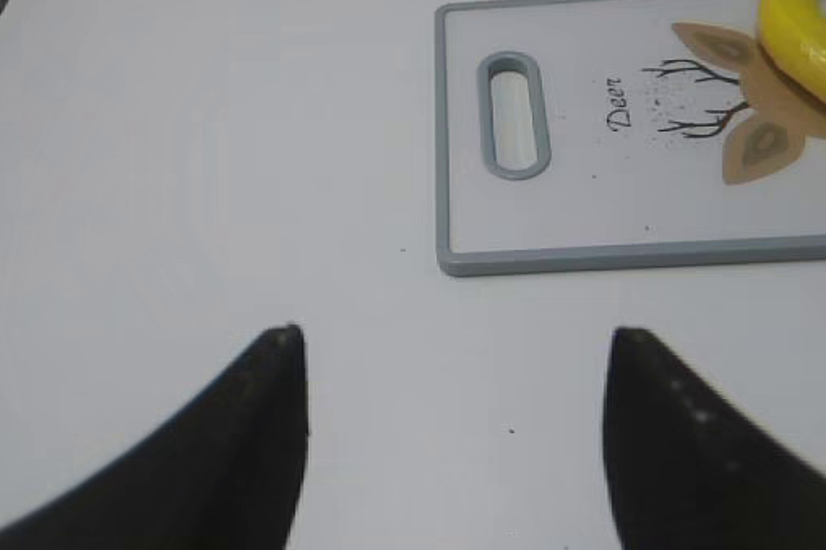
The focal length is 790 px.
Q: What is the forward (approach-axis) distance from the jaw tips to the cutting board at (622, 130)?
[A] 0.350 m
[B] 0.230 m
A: [A]
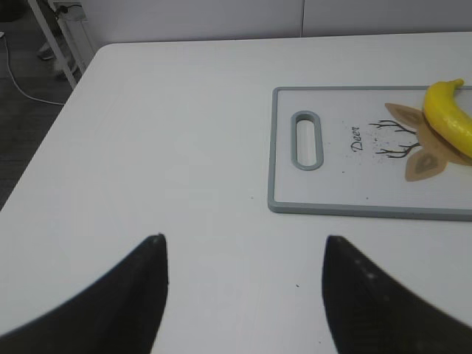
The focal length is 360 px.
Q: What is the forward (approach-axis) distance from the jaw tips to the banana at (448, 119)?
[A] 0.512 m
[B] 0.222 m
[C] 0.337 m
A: [C]
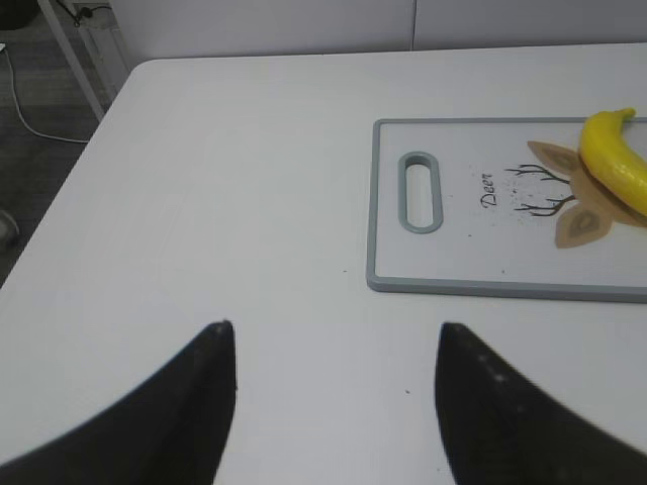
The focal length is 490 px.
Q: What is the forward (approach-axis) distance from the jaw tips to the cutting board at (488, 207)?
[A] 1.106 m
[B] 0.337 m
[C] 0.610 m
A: [B]
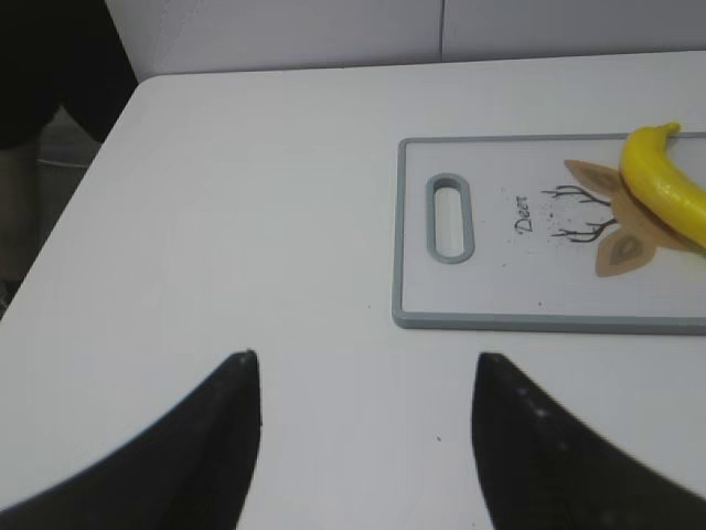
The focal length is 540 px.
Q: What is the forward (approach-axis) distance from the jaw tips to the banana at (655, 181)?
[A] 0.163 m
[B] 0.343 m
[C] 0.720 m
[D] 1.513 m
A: [B]
